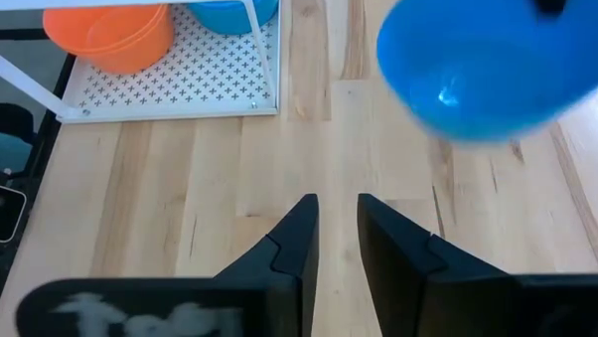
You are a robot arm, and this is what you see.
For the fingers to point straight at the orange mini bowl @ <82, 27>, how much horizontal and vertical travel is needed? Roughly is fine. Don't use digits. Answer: left twenty-five centimetres, up six centimetres
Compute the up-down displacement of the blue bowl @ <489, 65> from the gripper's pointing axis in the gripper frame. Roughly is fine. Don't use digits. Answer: up four centimetres
